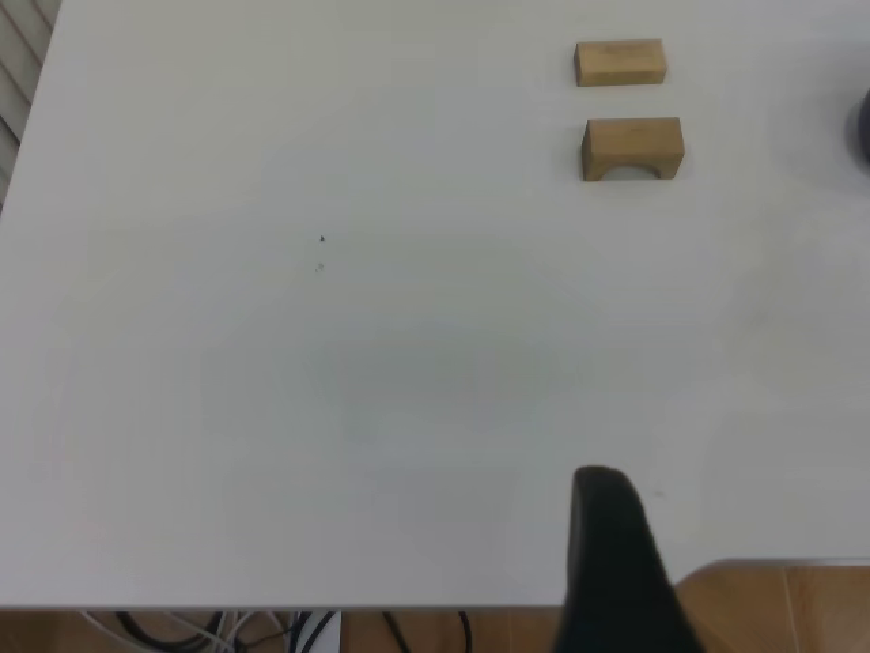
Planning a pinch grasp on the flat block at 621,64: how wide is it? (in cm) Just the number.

3.0

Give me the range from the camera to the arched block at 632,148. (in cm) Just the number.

54.0

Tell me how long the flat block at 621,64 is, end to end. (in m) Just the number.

0.063

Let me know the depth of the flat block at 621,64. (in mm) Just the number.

588

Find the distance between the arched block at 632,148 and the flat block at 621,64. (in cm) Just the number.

8.5

